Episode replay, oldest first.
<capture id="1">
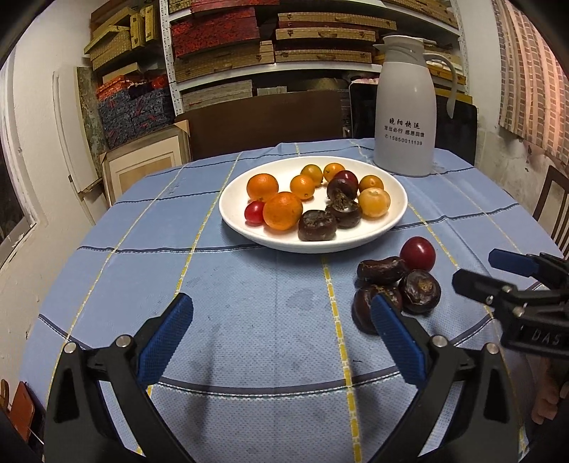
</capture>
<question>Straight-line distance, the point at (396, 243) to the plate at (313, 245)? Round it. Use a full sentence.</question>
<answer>Between the point at (396, 243) and the plate at (313, 245), the distance is 12 cm.</answer>
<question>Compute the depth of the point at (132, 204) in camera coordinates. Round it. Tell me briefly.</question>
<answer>The point at (132, 204) sits 41 cm from the camera.</answer>
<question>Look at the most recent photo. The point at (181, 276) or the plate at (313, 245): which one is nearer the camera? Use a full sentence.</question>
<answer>Checking the point at (181, 276) against the plate at (313, 245), the one with less depth is the plate at (313, 245).</answer>
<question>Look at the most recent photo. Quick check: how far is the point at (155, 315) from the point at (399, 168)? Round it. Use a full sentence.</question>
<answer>The Euclidean distance from the point at (155, 315) to the point at (399, 168) measures 47 cm.</answer>
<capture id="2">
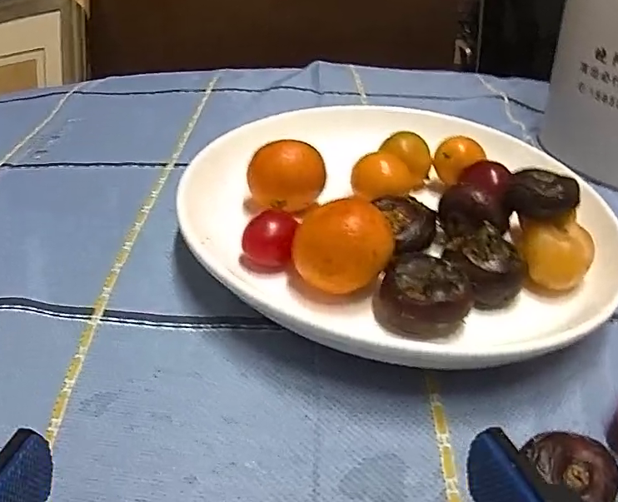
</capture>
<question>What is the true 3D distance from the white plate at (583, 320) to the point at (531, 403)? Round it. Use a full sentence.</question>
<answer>The white plate at (583, 320) and the point at (531, 403) sit about 4 cm from each other.</answer>
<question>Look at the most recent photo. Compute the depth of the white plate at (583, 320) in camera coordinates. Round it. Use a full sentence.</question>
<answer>Along the camera's viewing axis, the white plate at (583, 320) is 20 cm out.</answer>
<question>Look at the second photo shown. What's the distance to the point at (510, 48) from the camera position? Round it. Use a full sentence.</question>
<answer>The distance between the lens and the point at (510, 48) is 108 cm.</answer>
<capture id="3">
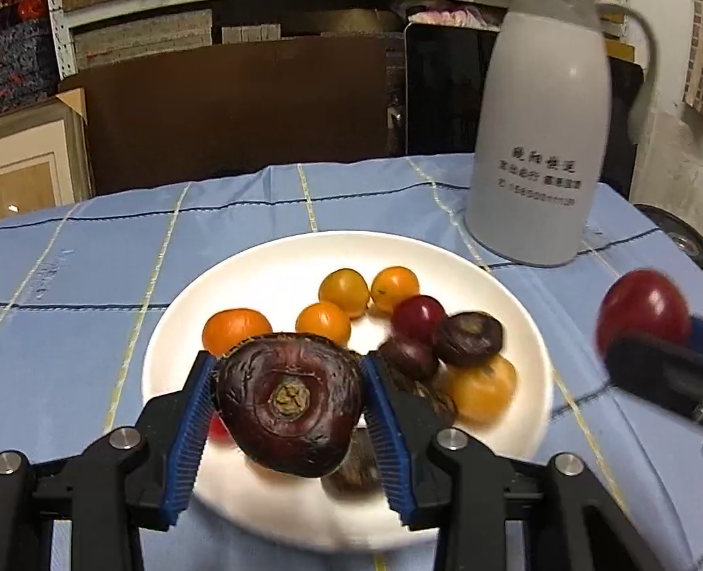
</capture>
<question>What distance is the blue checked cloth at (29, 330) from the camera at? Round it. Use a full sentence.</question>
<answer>From the viewpoint of this photo, the blue checked cloth at (29, 330) is 27 cm away.</answer>
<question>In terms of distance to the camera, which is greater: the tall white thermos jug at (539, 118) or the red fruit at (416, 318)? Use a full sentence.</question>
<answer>In terms of distance to the camera, between the tall white thermos jug at (539, 118) and the red fruit at (416, 318) the larger belongs to the tall white thermos jug.</answer>
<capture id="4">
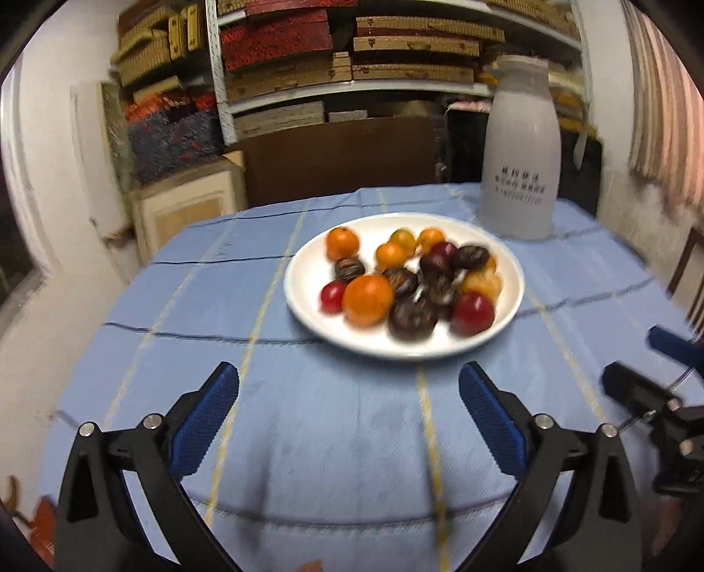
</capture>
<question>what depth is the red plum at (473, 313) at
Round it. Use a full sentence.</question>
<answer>The red plum at (473, 313) lies at roughly 21 cm from the camera.</answer>
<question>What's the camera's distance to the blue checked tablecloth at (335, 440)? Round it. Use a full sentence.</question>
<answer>From where the picture was taken, the blue checked tablecloth at (335, 440) is about 17 cm away.</answer>
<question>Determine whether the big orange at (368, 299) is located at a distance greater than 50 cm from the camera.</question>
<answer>nope</answer>
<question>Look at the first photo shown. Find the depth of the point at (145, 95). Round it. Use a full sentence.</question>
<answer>The point at (145, 95) has a depth from the camera of 93 cm.</answer>
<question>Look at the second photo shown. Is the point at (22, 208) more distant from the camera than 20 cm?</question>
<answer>yep</answer>
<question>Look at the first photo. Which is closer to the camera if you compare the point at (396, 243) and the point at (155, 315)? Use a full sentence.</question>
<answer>In the comparison between the point at (396, 243) and the point at (155, 315), the closer to the camera is the point at (155, 315).</answer>
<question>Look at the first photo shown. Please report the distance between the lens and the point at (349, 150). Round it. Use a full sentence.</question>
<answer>In camera coordinates, the point at (349, 150) has a depth of 51 cm.</answer>
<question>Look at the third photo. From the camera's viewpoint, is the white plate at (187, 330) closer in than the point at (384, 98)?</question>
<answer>yep</answer>
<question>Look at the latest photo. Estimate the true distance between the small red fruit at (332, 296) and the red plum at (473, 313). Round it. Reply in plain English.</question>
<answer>Straight-line distance, the small red fruit at (332, 296) to the red plum at (473, 313): 13 cm.</answer>
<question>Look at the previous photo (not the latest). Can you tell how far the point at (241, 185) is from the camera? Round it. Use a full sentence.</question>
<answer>The camera's distance to the point at (241, 185) comes out to 49 cm.</answer>
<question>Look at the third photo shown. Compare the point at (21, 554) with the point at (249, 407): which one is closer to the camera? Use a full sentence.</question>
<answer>For the point at (21, 554) versus the point at (249, 407), closer to the camera is the point at (21, 554).</answer>
